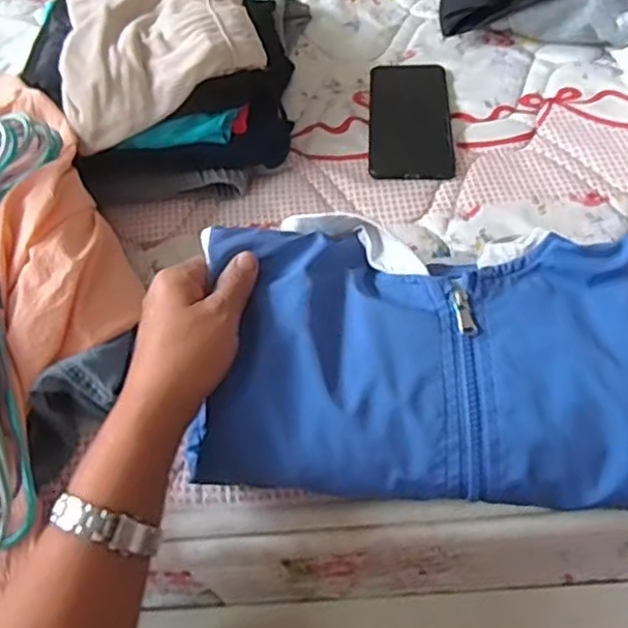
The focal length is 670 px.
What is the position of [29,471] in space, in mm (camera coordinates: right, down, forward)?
(-177, 93, 437)

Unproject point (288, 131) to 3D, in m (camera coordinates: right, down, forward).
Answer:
(-0.025, -0.181, 0.642)

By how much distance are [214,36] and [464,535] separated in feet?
1.37

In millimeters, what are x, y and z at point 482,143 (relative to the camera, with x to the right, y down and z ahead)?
(160, -163, 626)

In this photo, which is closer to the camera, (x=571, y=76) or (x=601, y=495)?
(x=601, y=495)

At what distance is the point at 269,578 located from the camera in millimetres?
478

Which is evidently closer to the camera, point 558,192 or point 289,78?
point 558,192

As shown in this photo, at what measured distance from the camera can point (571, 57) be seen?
683 mm

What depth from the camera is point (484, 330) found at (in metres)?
0.43

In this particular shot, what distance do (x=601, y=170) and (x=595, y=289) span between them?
20.3 cm

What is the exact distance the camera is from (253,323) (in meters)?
0.43

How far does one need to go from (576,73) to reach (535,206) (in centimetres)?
19.3

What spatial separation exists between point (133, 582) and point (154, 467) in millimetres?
56

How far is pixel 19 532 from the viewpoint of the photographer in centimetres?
41.5

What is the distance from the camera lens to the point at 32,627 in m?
0.33

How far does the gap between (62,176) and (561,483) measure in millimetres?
402

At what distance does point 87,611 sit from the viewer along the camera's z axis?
350 millimetres

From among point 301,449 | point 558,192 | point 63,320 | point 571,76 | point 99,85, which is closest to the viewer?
point 301,449

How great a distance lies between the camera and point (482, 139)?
2.058 ft

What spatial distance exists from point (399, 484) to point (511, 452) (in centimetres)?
6.7

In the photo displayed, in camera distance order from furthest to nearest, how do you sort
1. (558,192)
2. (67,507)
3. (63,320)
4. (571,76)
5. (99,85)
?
1. (571,76)
2. (558,192)
3. (99,85)
4. (63,320)
5. (67,507)

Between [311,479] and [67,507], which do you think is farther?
[311,479]

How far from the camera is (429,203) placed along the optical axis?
0.59m
